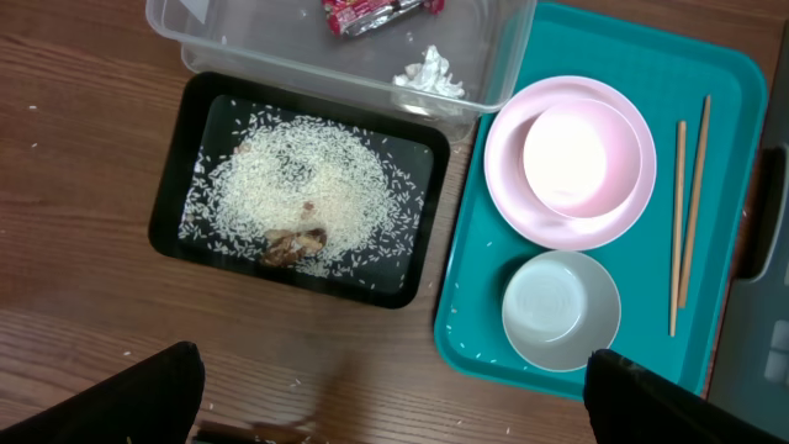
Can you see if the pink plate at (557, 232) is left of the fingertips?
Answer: Nope
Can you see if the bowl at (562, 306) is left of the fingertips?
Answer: Nope
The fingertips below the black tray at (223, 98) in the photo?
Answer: Yep
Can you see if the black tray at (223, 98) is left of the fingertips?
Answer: Yep
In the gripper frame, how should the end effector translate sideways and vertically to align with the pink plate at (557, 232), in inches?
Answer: 7 in to the right, then 5 in down
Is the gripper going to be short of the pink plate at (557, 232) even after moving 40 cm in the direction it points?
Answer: Nope
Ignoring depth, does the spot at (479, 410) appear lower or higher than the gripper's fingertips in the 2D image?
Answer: Lower
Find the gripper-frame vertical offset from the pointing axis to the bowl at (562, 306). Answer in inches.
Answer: 8 in down
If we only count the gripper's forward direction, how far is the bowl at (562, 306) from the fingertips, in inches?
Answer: 11 in
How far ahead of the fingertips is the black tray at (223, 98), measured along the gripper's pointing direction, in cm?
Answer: 37 cm
